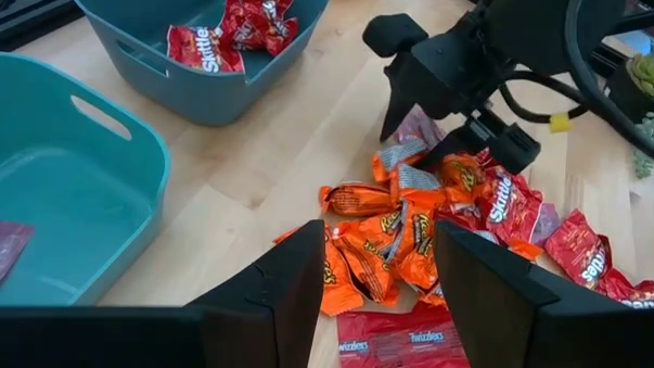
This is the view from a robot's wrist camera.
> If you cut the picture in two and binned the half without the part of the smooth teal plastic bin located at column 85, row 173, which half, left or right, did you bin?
right
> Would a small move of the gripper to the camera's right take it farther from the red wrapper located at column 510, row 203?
no
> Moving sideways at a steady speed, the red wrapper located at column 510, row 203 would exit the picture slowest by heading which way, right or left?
left
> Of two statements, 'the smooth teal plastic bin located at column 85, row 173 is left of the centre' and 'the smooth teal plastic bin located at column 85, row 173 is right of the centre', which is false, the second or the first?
the second
